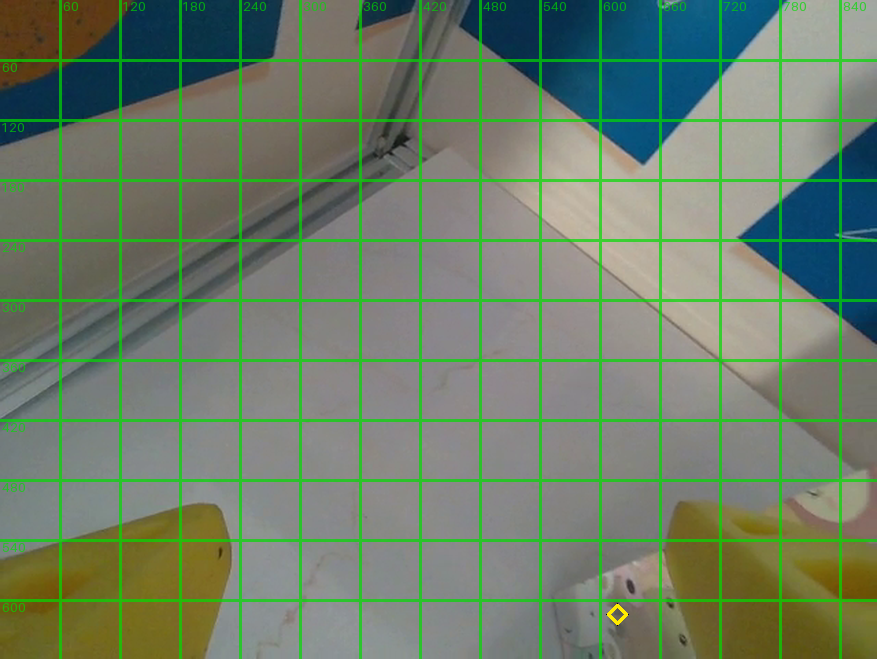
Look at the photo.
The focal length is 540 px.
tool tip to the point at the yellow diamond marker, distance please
I'd put it at 31.9 centimeters.
